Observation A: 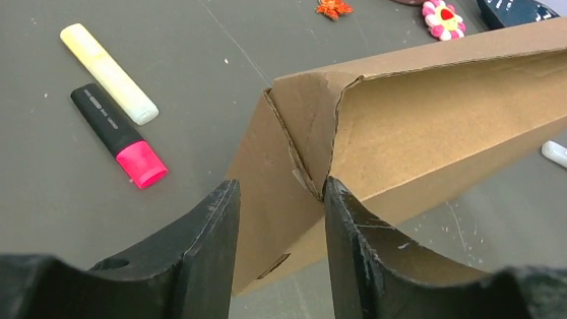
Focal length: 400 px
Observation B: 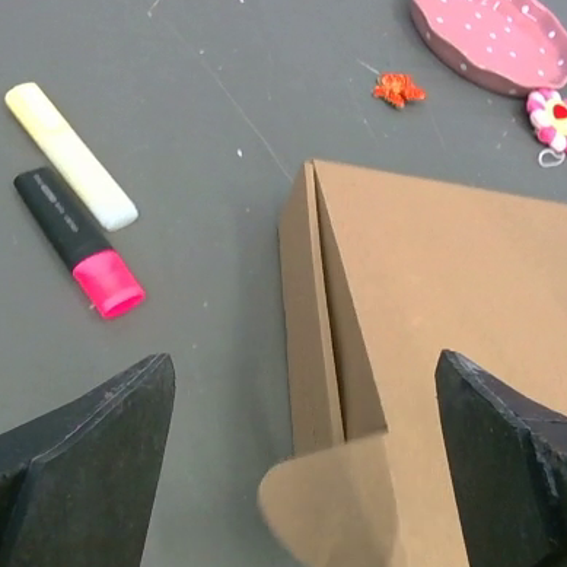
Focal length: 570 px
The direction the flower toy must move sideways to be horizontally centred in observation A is left.
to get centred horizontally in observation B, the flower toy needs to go left.
